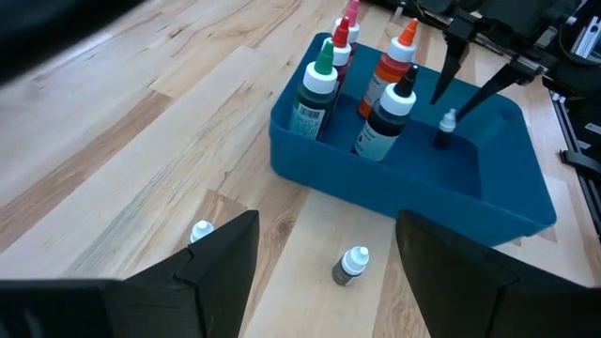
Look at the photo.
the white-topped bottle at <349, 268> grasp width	1.8 cm
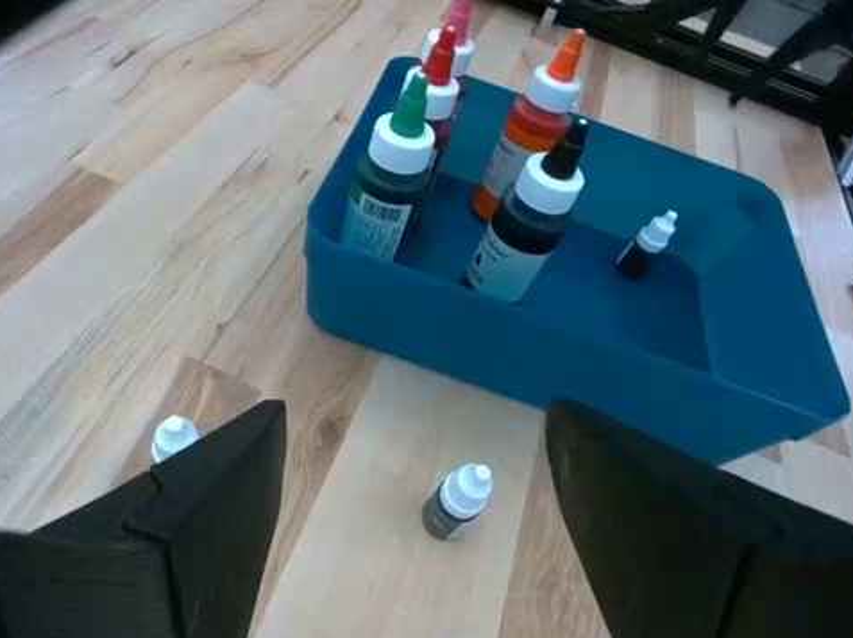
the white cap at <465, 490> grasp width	1.8 cm
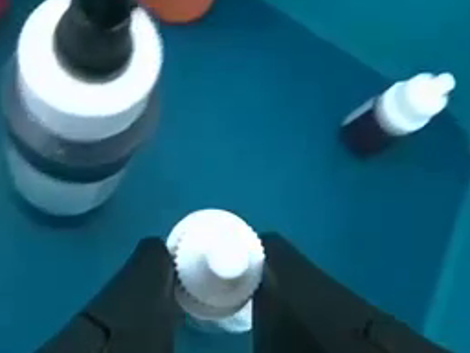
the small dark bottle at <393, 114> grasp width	1.8 cm
